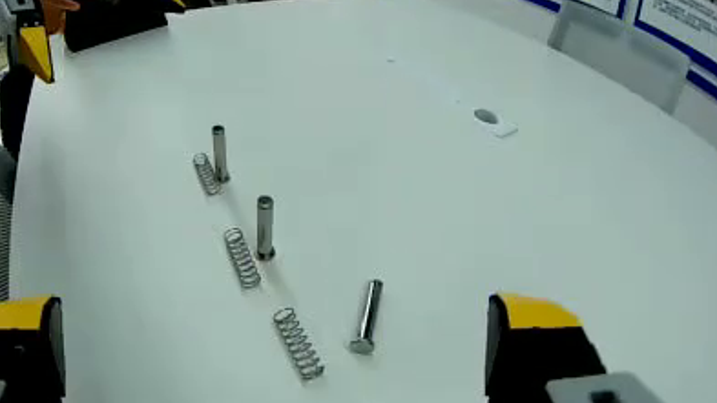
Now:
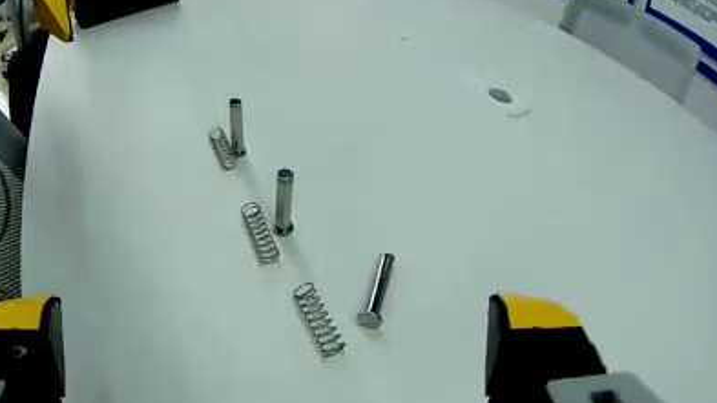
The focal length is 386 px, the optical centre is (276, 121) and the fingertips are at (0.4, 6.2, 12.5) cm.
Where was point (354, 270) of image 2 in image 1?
[343, 299]
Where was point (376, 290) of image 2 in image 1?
[367, 317]
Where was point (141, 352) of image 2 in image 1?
[129, 372]
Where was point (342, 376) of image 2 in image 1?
[325, 398]
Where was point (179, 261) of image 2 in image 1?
[164, 285]
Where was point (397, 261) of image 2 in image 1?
[385, 287]
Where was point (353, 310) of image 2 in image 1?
[344, 337]
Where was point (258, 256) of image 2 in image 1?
[240, 281]
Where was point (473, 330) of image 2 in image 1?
[464, 351]
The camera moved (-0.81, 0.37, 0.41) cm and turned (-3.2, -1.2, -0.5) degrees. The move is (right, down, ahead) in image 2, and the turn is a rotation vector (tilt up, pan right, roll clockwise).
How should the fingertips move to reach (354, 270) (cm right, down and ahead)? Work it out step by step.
In image 1: (343, 299)
Lens distortion: too large to triangulate
Estimated depth: about 26.2 cm
Right of the camera: about 5.7 cm
Down from the camera: about 10.9 cm
From the fingertips = (right, down, depth) - fingertips = (5.7, 10.9, 26.2) - (0.4, 6.2, 12.5) = (5.3, 4.7, 13.7) cm
Would the fingertips close on that exact spot? no
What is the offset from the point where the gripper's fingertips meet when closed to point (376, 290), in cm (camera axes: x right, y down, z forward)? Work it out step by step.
In image 1: (367, 317)
Lens distortion: too large to triangulate
Estimated depth: about 24.0 cm
Right of the camera: about 6.9 cm
Down from the camera: about 11.6 cm
From the fingertips = (right, down, depth) - fingertips = (6.9, 11.6, 24.0) - (0.4, 6.2, 12.5) = (6.5, 5.4, 11.5) cm
Would the fingertips close on that exact spot? no
